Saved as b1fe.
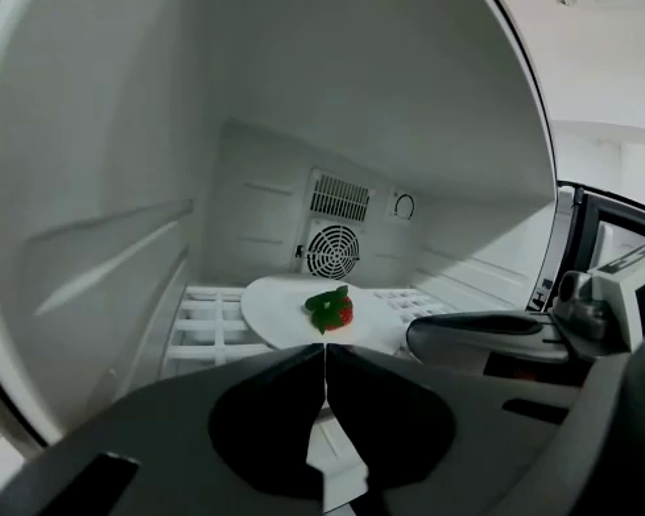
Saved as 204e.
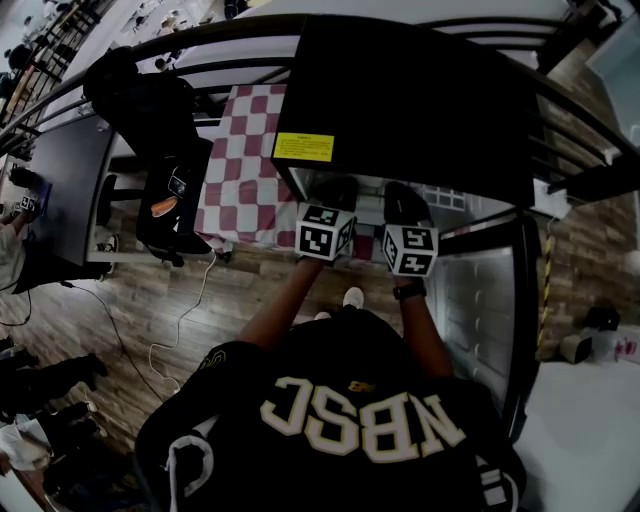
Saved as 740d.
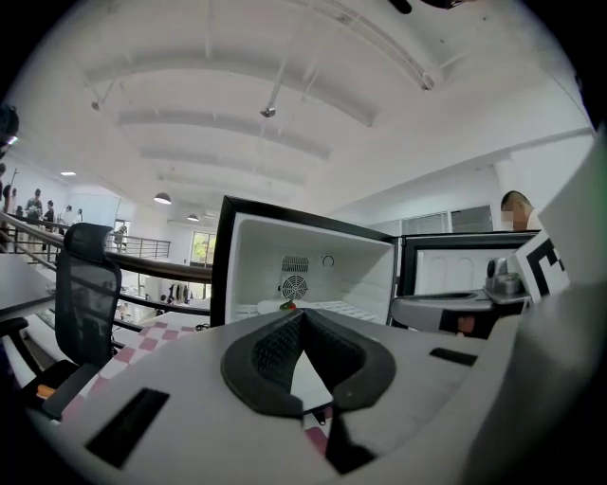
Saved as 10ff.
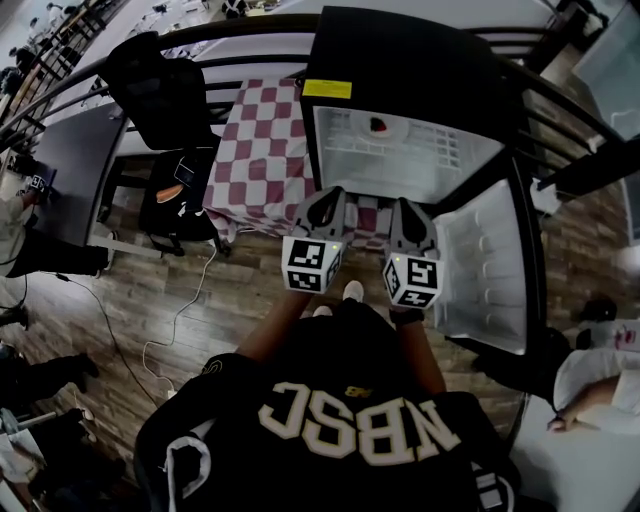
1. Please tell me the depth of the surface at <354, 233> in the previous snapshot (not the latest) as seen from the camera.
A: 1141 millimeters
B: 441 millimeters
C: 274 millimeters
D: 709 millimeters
C
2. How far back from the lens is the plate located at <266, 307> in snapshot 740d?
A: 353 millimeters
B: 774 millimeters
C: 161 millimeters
A
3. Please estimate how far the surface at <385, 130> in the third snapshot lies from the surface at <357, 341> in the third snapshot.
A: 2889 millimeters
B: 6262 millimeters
A
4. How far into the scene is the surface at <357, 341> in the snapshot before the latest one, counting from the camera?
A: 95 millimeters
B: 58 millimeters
B
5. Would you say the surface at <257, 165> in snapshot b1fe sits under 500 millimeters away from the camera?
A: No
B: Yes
B
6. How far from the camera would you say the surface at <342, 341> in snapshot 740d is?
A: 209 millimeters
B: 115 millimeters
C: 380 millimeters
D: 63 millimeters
D
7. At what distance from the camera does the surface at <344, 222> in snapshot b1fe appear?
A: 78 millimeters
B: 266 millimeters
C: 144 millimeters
B
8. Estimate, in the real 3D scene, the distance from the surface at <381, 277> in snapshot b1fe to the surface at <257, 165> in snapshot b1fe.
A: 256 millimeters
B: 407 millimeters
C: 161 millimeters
A
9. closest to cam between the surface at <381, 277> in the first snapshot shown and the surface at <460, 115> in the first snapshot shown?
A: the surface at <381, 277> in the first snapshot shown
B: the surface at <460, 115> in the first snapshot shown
B
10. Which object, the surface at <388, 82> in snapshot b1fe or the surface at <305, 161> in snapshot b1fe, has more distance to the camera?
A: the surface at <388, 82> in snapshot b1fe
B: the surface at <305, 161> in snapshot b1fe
B
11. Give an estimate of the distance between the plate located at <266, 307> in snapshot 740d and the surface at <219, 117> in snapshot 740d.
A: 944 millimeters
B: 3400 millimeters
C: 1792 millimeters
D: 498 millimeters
B
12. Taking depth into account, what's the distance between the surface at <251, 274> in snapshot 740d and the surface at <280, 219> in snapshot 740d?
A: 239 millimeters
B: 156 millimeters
A
